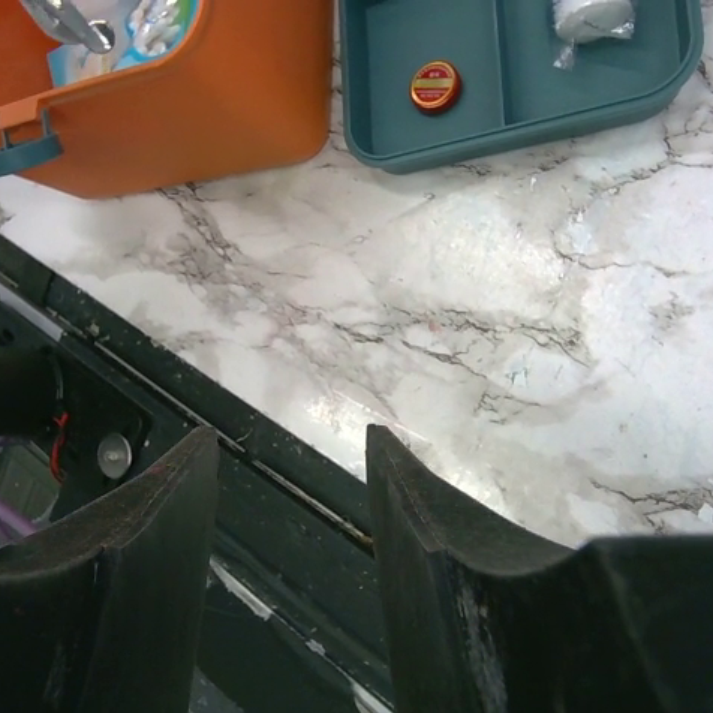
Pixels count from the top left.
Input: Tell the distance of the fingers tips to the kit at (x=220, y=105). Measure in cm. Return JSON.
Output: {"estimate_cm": 19.0}
